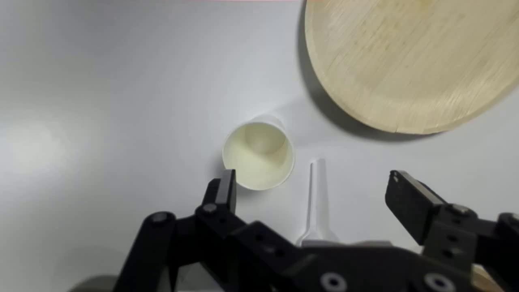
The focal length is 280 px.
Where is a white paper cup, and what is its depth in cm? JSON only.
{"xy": [259, 158], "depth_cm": 37.2}
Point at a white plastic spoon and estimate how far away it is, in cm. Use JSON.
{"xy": [318, 199], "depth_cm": 39.8}
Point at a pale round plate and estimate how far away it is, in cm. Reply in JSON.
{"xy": [406, 61], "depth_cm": 32.5}
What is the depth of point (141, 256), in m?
0.087
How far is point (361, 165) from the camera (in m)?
0.374
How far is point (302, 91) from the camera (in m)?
0.352
